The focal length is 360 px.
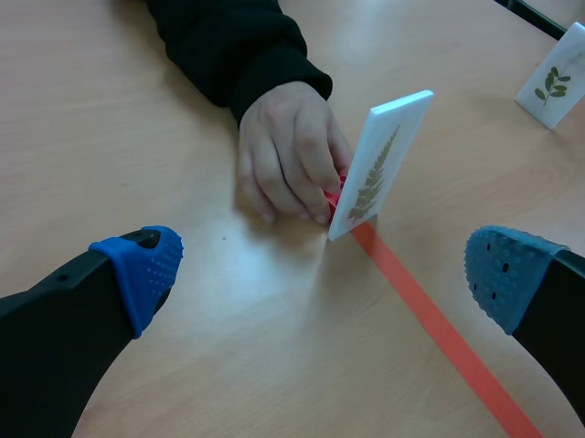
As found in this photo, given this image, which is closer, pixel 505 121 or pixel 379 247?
pixel 379 247

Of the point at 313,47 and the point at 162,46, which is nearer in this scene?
the point at 162,46

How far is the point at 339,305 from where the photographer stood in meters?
0.241

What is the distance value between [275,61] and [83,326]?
0.275 metres

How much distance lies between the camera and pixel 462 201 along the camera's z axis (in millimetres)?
319

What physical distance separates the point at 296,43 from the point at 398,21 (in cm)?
25.6

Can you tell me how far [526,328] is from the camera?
0.287 ft

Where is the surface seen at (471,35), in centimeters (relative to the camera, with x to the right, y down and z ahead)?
(25.3, -27.6, 51.2)

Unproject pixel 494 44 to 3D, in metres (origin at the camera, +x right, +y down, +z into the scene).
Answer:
(0.284, -0.261, 0.509)

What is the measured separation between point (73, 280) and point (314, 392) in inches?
6.70

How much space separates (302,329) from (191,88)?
0.802 feet

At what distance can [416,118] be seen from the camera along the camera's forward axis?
0.707 feet

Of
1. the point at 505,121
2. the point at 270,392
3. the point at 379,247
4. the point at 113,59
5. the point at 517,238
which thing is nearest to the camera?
the point at 517,238

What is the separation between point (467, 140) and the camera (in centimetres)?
36.9

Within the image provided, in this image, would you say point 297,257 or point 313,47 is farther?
point 313,47

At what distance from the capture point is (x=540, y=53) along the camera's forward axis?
52.4cm

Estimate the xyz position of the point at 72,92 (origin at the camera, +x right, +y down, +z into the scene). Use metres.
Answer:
(-0.191, -0.115, 0.304)

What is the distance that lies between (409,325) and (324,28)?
37.3cm

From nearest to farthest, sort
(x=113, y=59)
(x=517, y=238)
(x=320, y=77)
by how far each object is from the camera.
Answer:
(x=517, y=238) < (x=320, y=77) < (x=113, y=59)

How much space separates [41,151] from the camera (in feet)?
0.870

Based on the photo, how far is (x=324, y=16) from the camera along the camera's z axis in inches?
18.10

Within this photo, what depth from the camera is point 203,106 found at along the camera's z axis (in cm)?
32.5

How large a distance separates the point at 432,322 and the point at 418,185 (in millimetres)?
127
